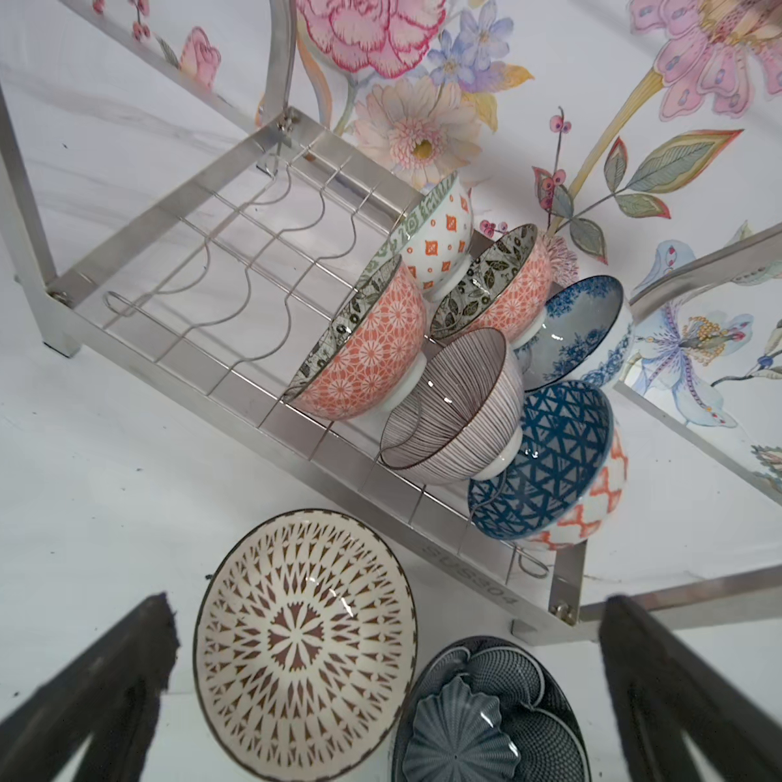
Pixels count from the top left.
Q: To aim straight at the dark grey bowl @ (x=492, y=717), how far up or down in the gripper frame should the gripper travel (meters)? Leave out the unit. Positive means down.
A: 0.208
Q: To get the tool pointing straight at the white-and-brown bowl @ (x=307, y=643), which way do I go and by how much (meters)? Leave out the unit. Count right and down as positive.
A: -0.043, 0.163
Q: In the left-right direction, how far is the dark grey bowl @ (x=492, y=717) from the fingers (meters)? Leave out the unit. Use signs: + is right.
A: 0.068
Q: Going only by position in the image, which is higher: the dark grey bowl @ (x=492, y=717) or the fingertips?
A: the fingertips
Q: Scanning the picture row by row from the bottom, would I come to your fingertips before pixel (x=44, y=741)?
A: no
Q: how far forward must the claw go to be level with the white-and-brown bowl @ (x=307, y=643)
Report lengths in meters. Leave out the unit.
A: 0.100
